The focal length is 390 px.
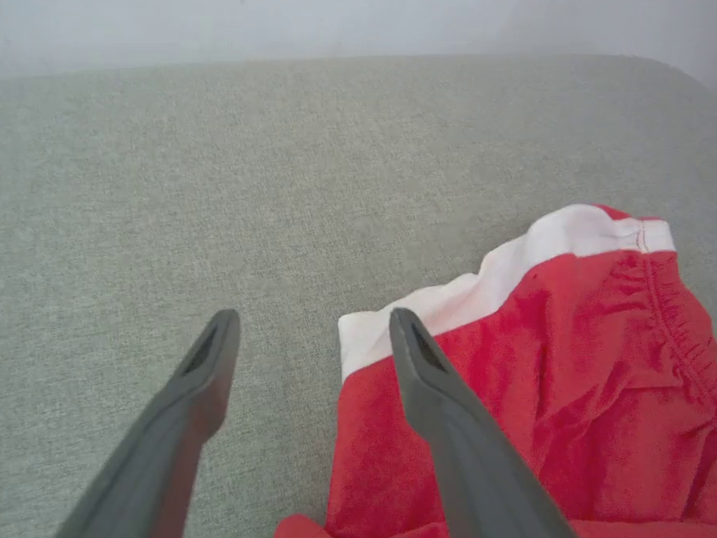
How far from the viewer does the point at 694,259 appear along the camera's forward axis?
29.0cm

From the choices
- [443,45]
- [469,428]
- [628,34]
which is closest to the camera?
[469,428]

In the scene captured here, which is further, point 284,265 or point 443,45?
point 443,45

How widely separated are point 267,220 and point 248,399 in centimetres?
10.0

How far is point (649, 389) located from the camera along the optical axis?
0.19m

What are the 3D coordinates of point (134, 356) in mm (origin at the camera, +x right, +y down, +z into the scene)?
(-101, 40, 168)

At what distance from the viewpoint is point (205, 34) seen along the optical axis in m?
0.40

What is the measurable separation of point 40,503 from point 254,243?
143 mm

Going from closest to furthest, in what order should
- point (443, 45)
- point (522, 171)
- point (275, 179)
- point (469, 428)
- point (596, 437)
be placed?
point (469, 428)
point (596, 437)
point (275, 179)
point (522, 171)
point (443, 45)

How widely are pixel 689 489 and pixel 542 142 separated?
24.8 cm

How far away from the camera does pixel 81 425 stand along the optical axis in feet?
0.49

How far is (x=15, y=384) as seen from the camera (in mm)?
152

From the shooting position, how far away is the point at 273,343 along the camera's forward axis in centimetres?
18.4

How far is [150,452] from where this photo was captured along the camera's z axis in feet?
0.20

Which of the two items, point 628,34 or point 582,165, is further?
point 628,34

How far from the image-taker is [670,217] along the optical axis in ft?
1.01

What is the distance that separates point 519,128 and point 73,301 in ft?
1.10

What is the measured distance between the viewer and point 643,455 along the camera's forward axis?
17.7 cm

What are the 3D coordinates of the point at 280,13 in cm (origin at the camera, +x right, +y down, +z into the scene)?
(-8.4, -27.6, 40.7)

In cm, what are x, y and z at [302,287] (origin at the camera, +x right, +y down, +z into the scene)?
(-3.0, 1.0, 20.3)

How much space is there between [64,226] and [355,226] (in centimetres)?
15.9

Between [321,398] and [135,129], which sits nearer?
[321,398]

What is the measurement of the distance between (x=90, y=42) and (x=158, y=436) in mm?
460
